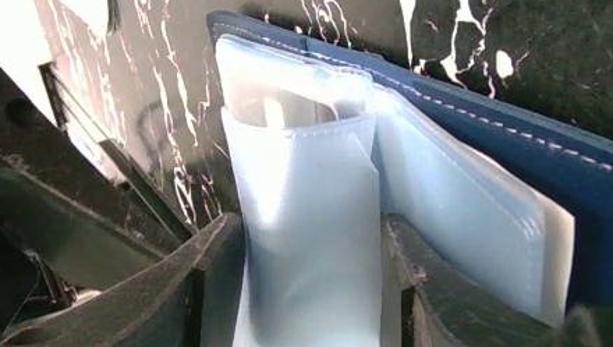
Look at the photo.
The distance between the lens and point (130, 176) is four hundred fifty-three millimetres.
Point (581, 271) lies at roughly ninety-seven millimetres from the camera.
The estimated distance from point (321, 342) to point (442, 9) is eighty-one millimetres.
